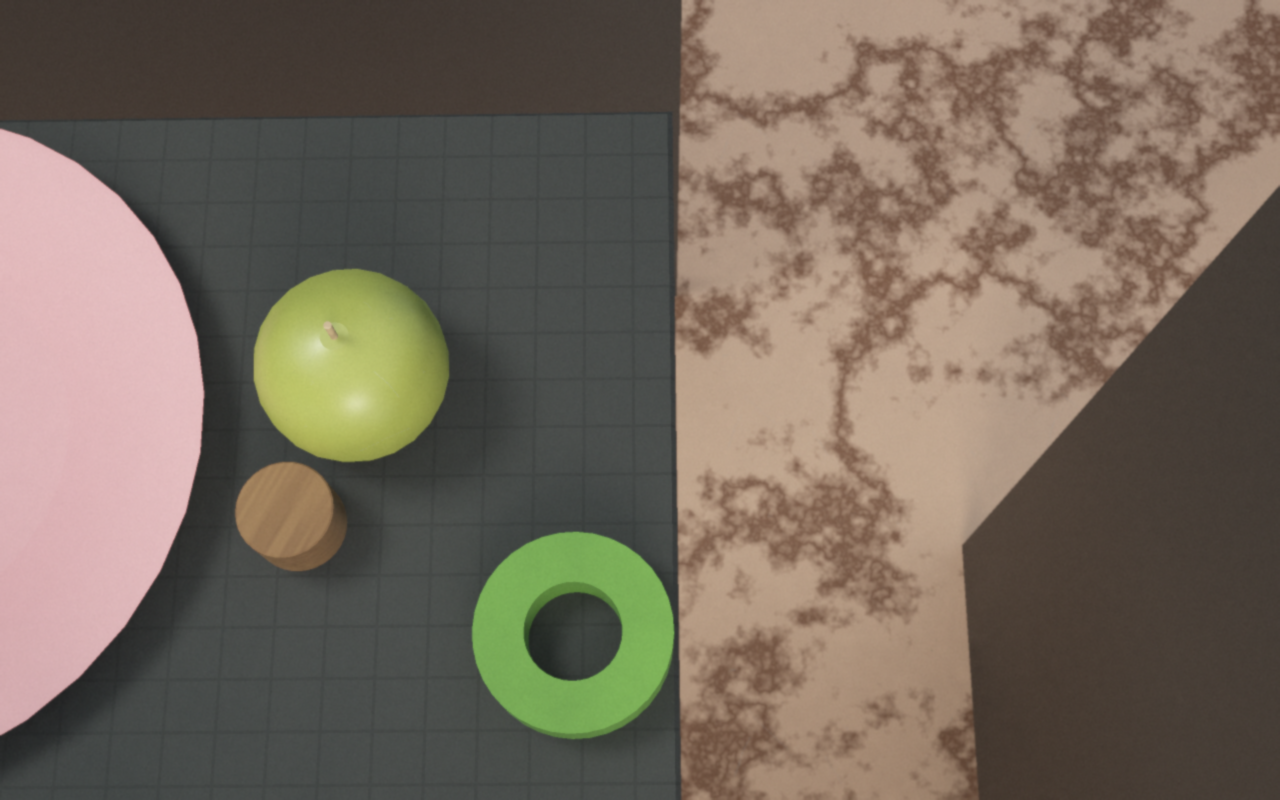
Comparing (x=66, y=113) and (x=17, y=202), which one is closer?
(x=17, y=202)

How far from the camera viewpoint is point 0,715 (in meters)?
0.499

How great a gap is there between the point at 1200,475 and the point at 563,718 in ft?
1.351

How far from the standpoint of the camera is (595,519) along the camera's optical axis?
53.2 cm

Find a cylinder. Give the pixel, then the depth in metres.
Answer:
[291, 516], 0.509 metres

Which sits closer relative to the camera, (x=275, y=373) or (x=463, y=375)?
(x=275, y=373)

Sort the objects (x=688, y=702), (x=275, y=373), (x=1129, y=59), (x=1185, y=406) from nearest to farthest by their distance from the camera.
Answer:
1. (x=275, y=373)
2. (x=1185, y=406)
3. (x=688, y=702)
4. (x=1129, y=59)

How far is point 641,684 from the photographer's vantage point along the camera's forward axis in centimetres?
49.6

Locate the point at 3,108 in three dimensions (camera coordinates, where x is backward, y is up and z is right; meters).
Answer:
(-1.098, 0.205, -0.448)

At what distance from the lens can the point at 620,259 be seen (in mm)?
560

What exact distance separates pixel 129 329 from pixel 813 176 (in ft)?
3.376

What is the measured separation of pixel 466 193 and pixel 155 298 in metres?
0.115

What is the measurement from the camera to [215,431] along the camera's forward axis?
1.782 feet

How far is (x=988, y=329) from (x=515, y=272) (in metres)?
0.959

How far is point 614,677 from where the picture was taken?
1.631 ft

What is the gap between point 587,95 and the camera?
1.085 m

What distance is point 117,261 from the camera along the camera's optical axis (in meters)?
0.547

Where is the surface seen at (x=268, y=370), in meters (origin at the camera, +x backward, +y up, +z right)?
(-0.497, 0.009, -0.118)
